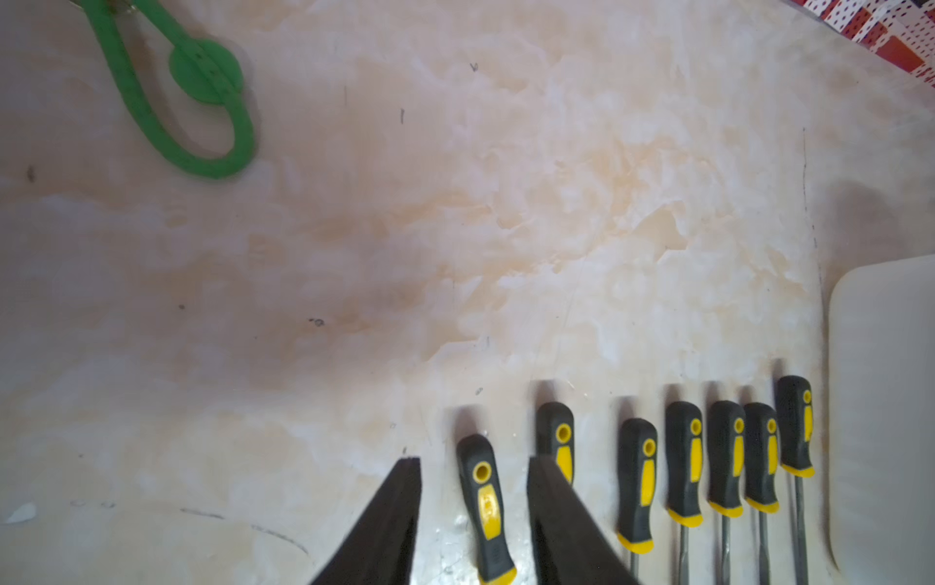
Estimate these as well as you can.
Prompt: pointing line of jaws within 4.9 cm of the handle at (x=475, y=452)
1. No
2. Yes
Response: 2

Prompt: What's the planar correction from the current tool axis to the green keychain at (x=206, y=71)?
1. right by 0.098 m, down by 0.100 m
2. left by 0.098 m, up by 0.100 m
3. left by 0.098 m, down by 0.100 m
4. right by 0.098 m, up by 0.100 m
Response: 2

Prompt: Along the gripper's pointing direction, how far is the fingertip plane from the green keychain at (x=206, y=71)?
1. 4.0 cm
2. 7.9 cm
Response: 2

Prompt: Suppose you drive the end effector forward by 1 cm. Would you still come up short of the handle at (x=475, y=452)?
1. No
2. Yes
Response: 2

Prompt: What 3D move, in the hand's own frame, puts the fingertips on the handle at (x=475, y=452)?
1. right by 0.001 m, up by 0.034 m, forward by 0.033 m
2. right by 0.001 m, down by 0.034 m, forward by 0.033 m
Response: 2

